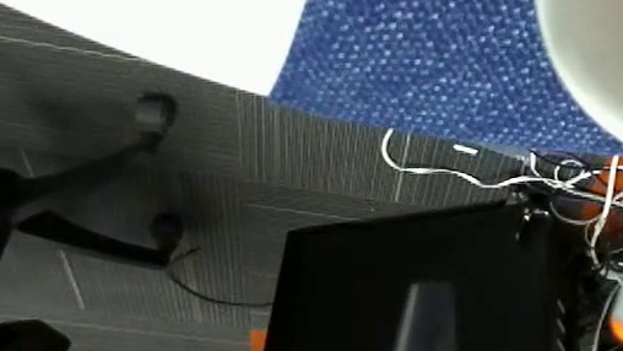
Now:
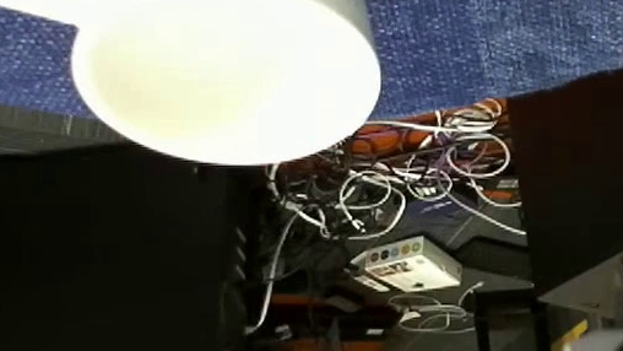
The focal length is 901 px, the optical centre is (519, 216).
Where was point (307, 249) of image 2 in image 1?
out of view
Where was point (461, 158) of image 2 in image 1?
out of view
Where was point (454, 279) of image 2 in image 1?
out of view
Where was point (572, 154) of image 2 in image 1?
out of view
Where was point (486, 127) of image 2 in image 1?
out of view
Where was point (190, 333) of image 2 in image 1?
out of view
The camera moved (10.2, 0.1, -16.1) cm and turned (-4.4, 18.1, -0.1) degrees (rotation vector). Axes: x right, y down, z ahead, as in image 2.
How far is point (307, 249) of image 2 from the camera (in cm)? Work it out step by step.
Match in image 1: out of view, so can't triangulate
Estimated depth: about 208.4 cm
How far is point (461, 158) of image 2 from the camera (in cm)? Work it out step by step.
Match in image 1: out of view, so can't triangulate
Estimated depth: about 189.2 cm
